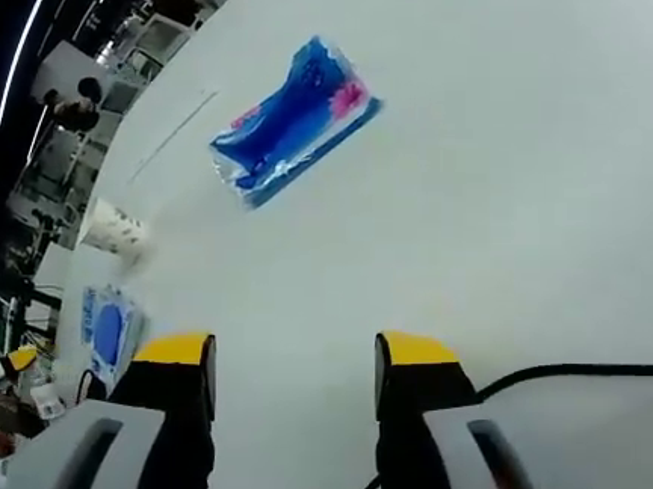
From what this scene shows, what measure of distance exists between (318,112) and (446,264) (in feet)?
0.504

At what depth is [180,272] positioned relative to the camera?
11.24 inches

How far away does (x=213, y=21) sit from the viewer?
0.676 m

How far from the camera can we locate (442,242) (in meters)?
0.148

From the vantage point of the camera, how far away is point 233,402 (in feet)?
0.624

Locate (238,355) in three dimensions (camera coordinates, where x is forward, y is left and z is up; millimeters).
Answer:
(202, 57, -77)

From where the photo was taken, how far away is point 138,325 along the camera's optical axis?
0.293 metres

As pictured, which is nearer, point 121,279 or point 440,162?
point 440,162

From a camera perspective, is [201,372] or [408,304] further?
[408,304]

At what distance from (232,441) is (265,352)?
0.233 ft

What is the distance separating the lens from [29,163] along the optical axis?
138.39 inches

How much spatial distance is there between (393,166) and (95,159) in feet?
15.565

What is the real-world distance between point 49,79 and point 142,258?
5.941 meters

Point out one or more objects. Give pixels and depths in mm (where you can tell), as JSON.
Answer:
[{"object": "black cable", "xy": [499, 387]}, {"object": "wipes pack", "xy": [108, 329], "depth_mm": 332}, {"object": "blue tissue pack", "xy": [294, 121], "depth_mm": 234}, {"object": "paper cup", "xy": [118, 230], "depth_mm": 328}]

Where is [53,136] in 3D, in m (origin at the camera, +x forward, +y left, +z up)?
(3.624, 4.524, 1.620)

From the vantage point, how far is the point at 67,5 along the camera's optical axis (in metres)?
2.842

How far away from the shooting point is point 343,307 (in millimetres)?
170
